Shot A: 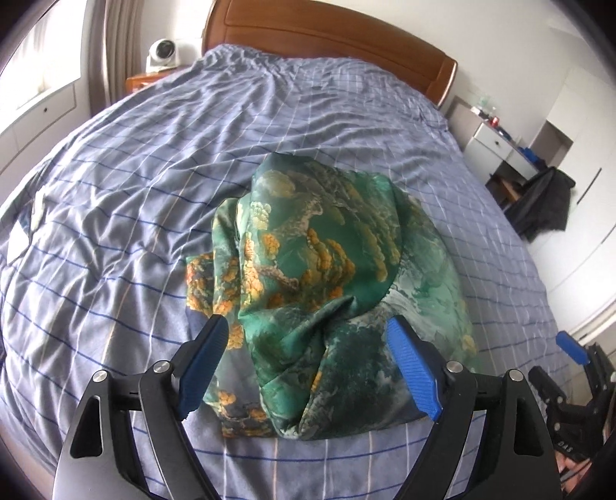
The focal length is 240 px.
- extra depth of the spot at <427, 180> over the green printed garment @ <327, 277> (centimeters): 42.7
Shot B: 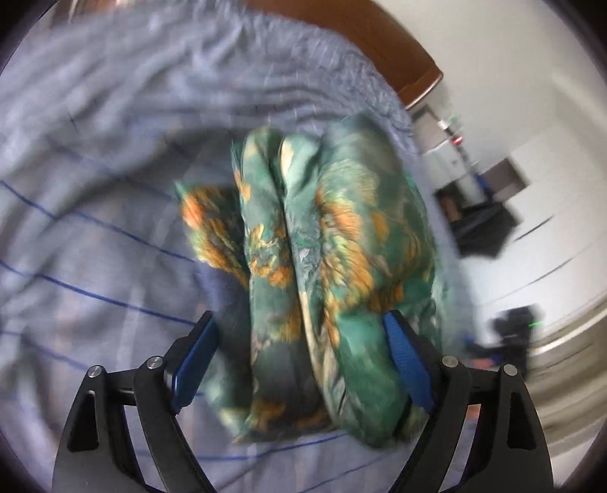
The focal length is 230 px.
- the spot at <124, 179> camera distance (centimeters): 13.1
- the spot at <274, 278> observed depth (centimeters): 11.9
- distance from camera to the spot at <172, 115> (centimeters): 16.4
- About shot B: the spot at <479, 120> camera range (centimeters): 145.9
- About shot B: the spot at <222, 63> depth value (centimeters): 31.0
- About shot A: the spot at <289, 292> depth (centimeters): 14.3
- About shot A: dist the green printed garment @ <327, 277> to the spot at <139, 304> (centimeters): 20.0
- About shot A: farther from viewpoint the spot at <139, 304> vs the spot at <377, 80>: spot at <377, 80>
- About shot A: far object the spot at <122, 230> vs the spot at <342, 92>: spot at <342, 92>
